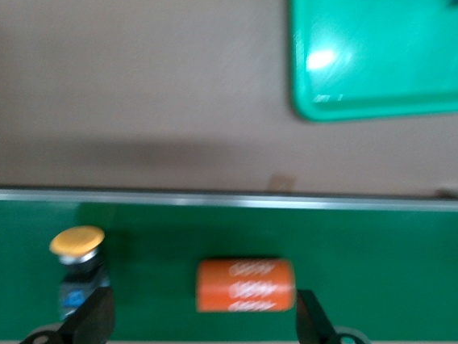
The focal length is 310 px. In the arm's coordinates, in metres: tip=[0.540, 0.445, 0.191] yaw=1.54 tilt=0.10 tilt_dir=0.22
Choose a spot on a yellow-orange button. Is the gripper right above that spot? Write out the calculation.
Yellow-orange button: at (77, 242)
Where the gripper would land: (211, 220)
Offset right in the image ≈ -0.114 m
Offset up in the image ≈ -0.010 m
Image right, in the arm's axes = (cos(yaw), sin(yaw)) = (cos(1.54), sin(1.54)) = (0.031, 1.000)
Image up, in the arm's axes = (-sin(yaw), cos(yaw)) = (-1.000, 0.031)
Move = offset right × image right + offset up × image up = -0.114 × (0.031, 1.000) + (-0.010) × (-1.000, 0.031) = (0.006, -0.114) m
Target = tip + move = (0.540, 0.445) + (0.006, -0.114) = (0.546, 0.331) m
Length of the move = √(0.006² + (-0.114)²) = 0.114 m
Lined up (within 0.02 m)? 0.114 ≥ 0.02, so no
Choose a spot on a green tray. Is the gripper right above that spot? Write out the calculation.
Green tray: at (380, 52)
Where the gripper would land: (211, 220)
Offset right in the image ≈ 0.177 m
Offset up in the image ≈ 0.155 m
Image right, in the arm's axes = (cos(yaw), sin(yaw)) = (cos(1.54), sin(1.54)) = (0.031, 1.000)
Image up, in the arm's axes = (-sin(yaw), cos(yaw)) = (-1.000, 0.031)
Move = offset right × image right + offset up × image up = 0.177 × (0.031, 1.000) + 0.155 × (-1.000, 0.031) = (-0.150, 0.182) m
Target = tip + move = (0.540, 0.445) + (-0.150, 0.182) = (0.390, 0.627) m
Length of the move = √((-0.150)² + 0.182²) = 0.236 m
Lined up (within 0.02 m)? 0.236 ≥ 0.02, so no
